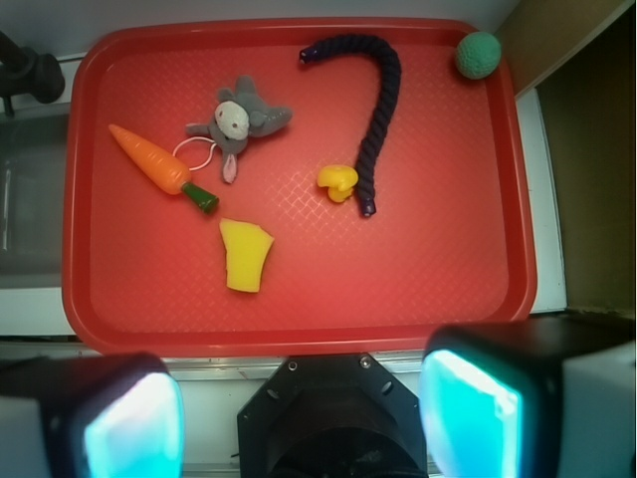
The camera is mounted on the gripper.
Q1. Locate a carrot and estimate the distance from the camera (m).
A1. (151,161), 0.295 metres

